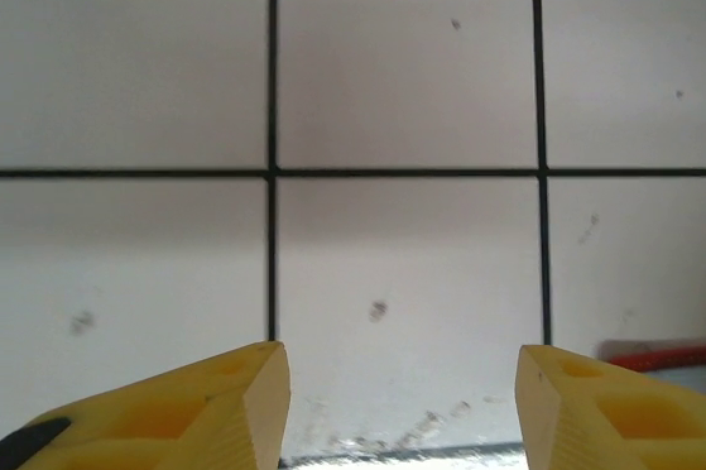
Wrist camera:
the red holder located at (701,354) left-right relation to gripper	right
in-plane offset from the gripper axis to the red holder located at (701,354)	11.5cm right and 6.9cm down
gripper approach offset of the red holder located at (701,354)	7.2cm
